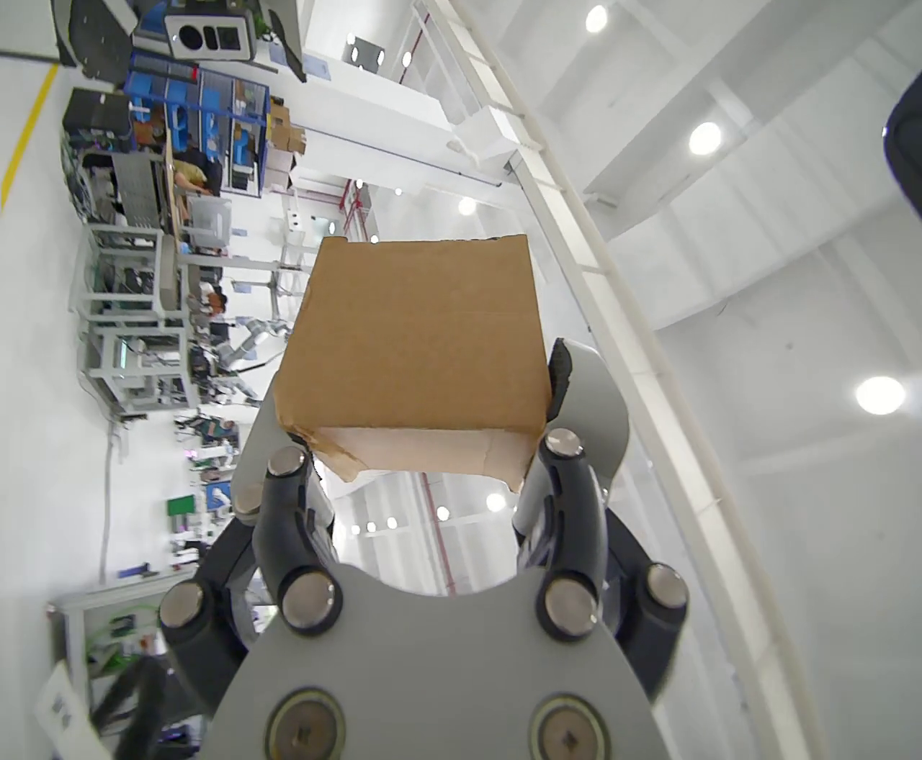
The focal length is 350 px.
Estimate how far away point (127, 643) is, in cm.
208.7
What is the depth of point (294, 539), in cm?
7.2
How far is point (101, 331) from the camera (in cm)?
300.3
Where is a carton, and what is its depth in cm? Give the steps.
Location: (414, 360)
Endpoints: (282, 363), (545, 363)
Apparent size = 545 − 282 = 263 px
Actual size ≈ 8.1 cm
Depth = focal length × actual size / apparent size = 350 × 8.1 / 263 = 10.8 cm
